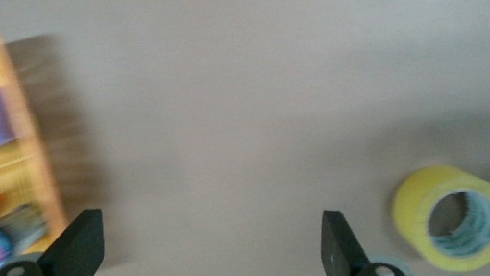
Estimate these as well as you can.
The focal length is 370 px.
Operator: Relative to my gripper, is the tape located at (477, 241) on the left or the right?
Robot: In this image, the tape located at (477, 241) sits on the gripper's right.
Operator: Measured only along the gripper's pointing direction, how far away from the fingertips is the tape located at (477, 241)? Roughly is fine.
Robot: The forward distance from the fingertips along the gripper's axis to the tape located at (477, 241) is 242 millimetres.
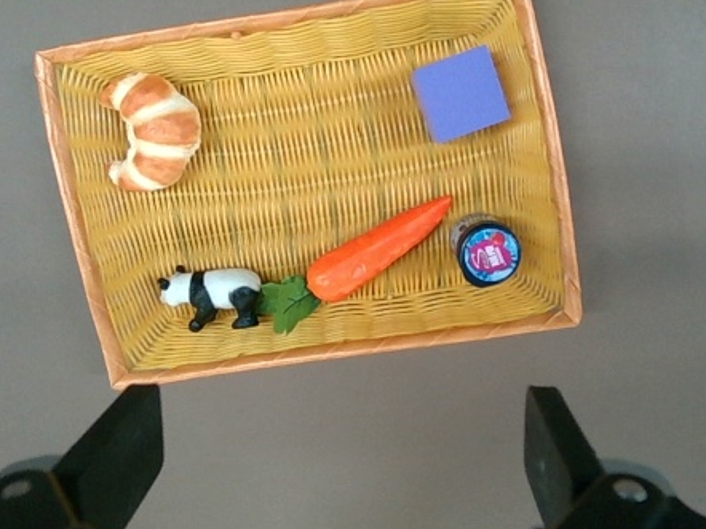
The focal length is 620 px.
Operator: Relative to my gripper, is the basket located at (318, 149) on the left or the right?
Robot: In this image, the basket sits on the gripper's left.
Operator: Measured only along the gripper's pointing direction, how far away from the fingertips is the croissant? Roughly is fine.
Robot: The forward distance from the fingertips along the gripper's axis to the croissant is 344 millimetres.
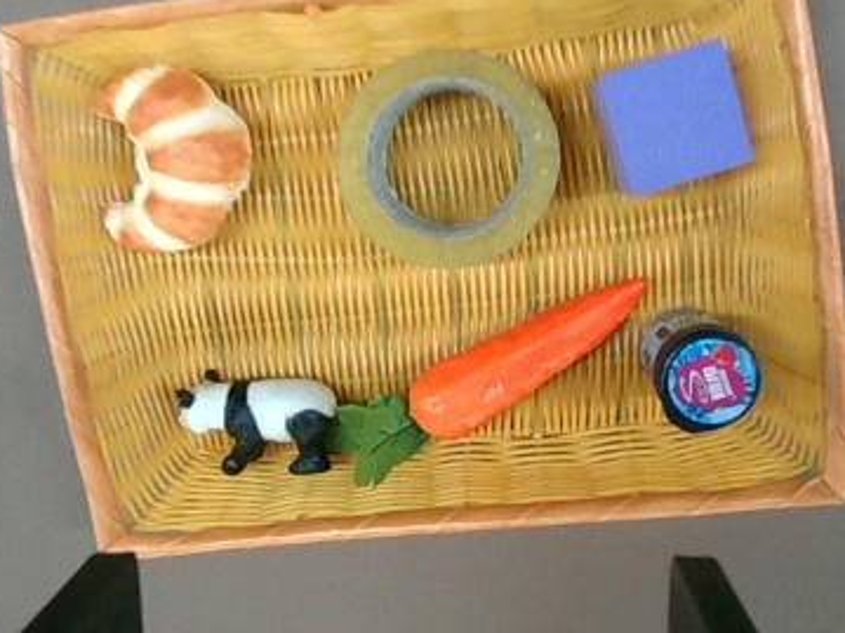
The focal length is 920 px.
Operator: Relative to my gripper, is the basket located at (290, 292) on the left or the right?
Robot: In this image, the basket sits on the gripper's left.
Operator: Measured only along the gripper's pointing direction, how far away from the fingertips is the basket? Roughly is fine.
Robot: The forward distance from the fingertips along the gripper's axis to the basket is 357 millimetres.
